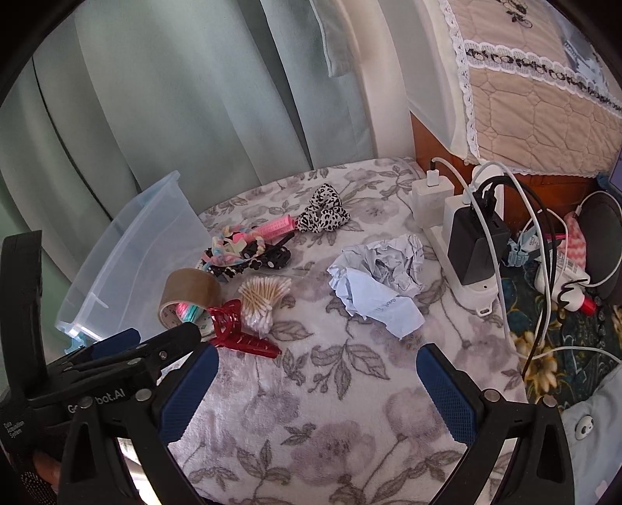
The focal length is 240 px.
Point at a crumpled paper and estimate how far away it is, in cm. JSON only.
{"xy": [379, 280], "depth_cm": 20.0}
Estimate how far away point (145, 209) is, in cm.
26.1
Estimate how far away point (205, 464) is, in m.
0.186
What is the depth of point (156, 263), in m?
0.294
